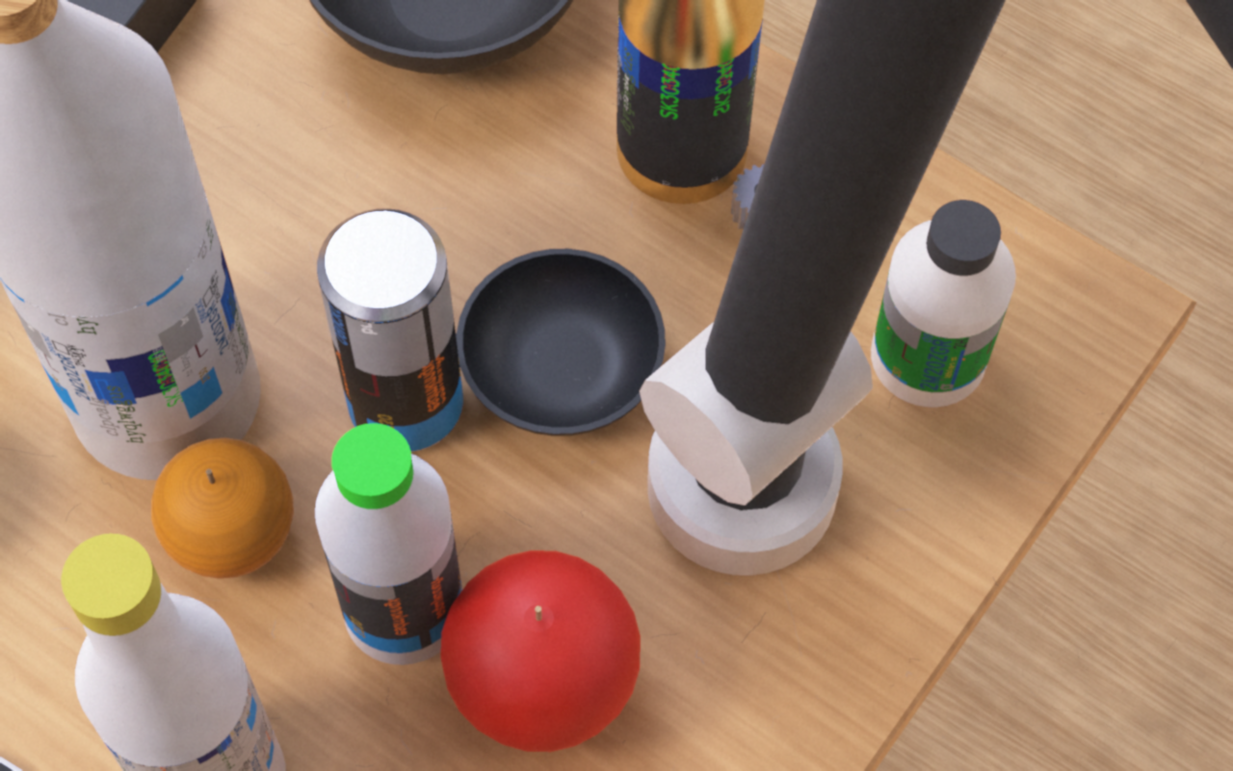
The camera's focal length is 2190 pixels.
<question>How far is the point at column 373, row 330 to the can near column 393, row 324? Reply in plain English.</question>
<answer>About 0.9 cm apart.</answer>
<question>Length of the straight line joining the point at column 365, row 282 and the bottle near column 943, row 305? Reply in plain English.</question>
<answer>It comes to 24.7 cm.</answer>
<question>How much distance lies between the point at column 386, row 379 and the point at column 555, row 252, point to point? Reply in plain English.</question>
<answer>Around 12.7 cm.</answer>
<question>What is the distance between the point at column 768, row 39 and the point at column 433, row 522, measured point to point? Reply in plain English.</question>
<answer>approx 125.3 cm</answer>
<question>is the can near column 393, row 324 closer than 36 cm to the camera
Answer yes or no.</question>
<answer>no</answer>
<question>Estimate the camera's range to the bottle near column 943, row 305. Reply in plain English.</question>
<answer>Its depth is about 93.8 cm.</answer>
